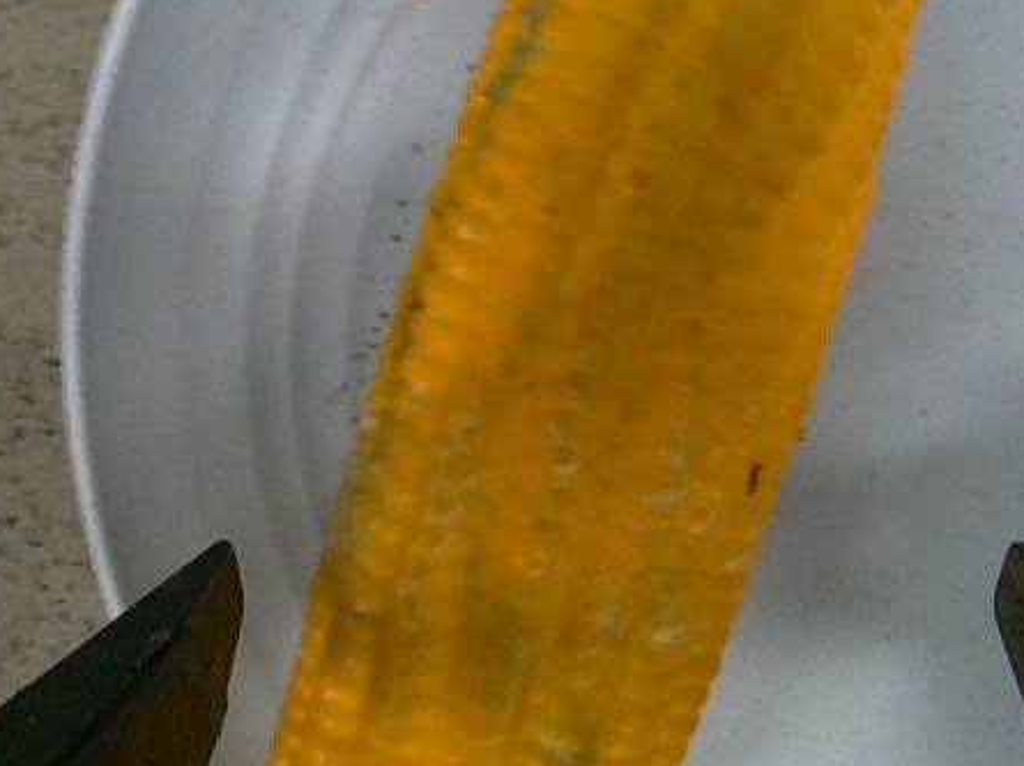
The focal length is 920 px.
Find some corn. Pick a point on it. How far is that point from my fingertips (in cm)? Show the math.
Where the fingertips would meet: at (595, 561), depth ≈ 10.0 cm
Corn: at (622, 286), depth ≈ 8.7 cm
Ahead = object depth - fingertip depth = 8.7 - 10.0 = -1.3 cm
Right of the fingertips ≈ 0.1 cm
Down from the fingertips ≈ -2.9 cm
Total distance = sqrt(ahead^2 + right^2 + down^2) = sqrt((-1.3)^2 + 0.1^2 + (-2.9)^2) = 3.2 cm
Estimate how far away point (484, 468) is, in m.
0.091
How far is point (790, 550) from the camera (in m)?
0.130
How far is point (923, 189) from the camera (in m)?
0.118
